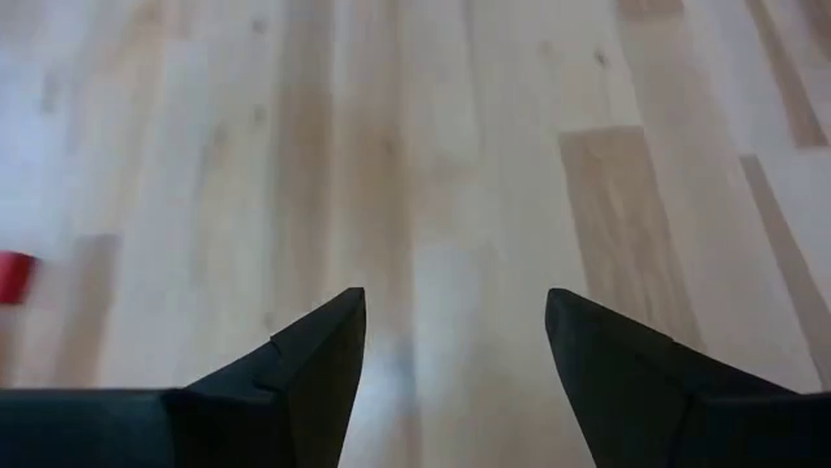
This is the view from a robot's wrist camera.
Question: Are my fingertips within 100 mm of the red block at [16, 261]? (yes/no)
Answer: no

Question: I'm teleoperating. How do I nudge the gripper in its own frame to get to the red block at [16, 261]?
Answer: 249 mm left; 42 mm down; 129 mm forward

